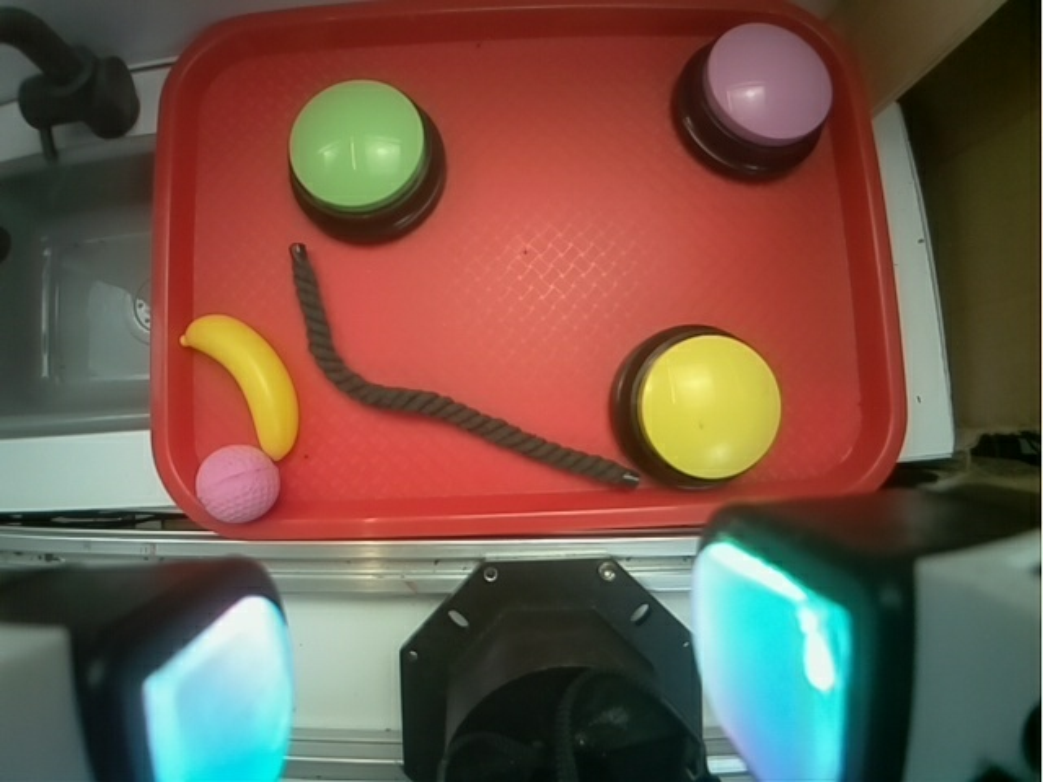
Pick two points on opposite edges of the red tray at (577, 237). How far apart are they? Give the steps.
Real span: about 40.8 cm
Edges: (153, 275), (888, 258)
Span in the image = sqrt((888 - 153)^2 + (275 - 258)^2) = 735 px
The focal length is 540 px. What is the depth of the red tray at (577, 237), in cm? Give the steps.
Distance from the camera = focal length * real span / span in the image = 540 * 40.8 / 735 = 30.0 cm
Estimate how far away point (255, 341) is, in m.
0.279
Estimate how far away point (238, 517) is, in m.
0.265
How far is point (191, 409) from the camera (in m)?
0.288
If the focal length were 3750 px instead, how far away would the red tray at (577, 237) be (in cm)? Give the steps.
Distance from the camera = focal length * real span / span in the image = 3750 * 40.8 / 735 = 208.2 cm
